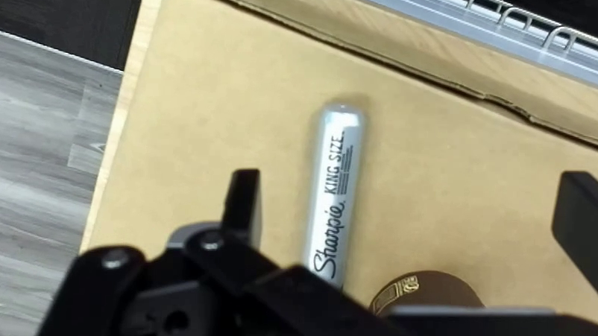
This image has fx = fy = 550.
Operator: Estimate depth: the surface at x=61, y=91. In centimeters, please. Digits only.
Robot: 124
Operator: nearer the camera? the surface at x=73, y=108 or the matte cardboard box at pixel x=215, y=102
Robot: matte cardboard box at pixel x=215, y=102
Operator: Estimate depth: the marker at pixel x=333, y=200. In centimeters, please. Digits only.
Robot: 25
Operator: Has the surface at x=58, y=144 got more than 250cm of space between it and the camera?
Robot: No
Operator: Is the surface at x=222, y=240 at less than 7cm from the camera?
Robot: No
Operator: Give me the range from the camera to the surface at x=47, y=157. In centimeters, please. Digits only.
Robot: 131
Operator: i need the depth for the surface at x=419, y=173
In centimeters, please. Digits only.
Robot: 26
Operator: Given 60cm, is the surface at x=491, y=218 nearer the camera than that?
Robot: Yes
